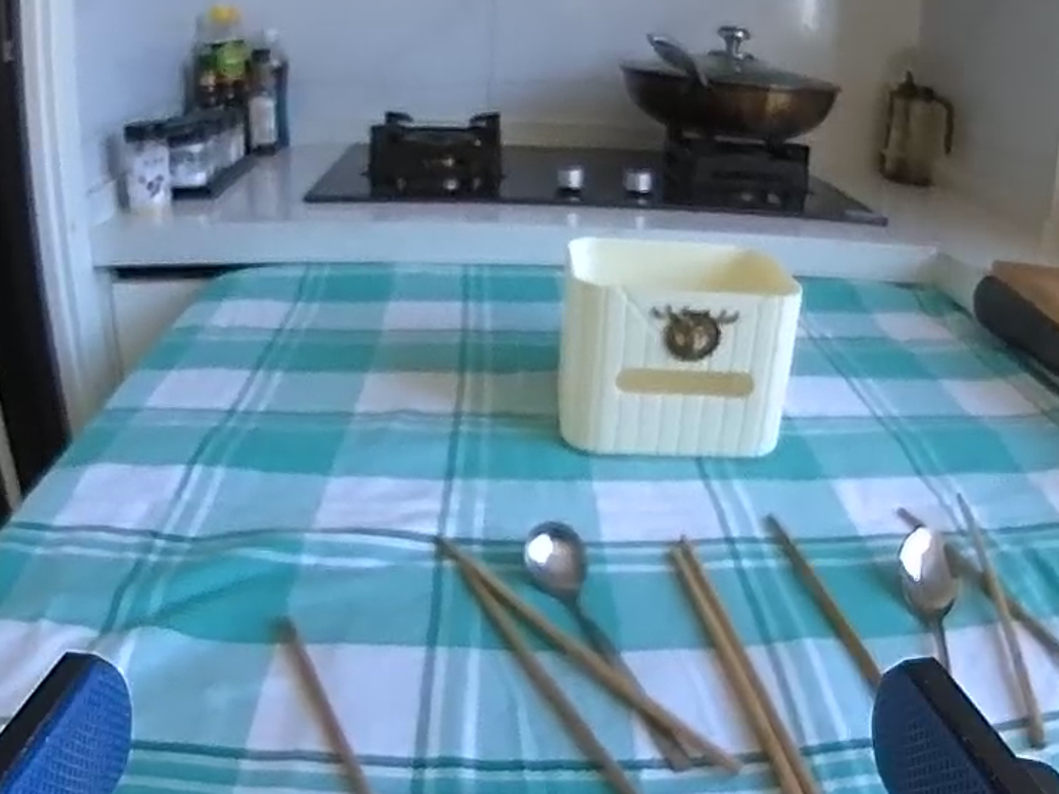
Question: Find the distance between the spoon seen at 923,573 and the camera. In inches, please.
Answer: about 18.4 inches

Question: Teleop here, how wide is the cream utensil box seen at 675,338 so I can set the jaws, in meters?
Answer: about 0.159 meters

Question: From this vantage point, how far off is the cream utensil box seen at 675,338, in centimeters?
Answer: about 57.7 centimeters

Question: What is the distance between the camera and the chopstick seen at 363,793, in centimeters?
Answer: about 34.6 centimeters

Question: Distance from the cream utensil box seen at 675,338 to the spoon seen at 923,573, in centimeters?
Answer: about 22.1 centimeters

